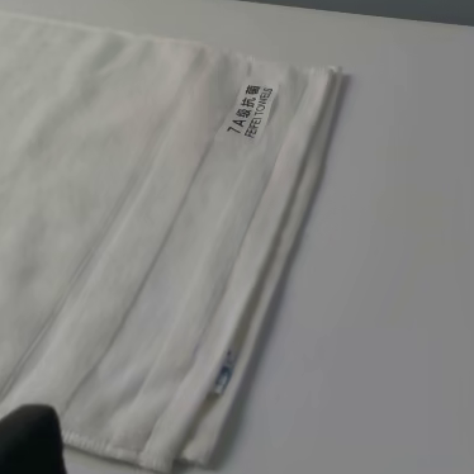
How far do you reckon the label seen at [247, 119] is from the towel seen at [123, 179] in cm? Roughly 9.9 centimetres.
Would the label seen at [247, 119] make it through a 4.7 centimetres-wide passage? yes
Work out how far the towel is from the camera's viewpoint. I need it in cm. I'd say 51.2 centimetres.
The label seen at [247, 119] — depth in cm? Roughly 55.4 centimetres.
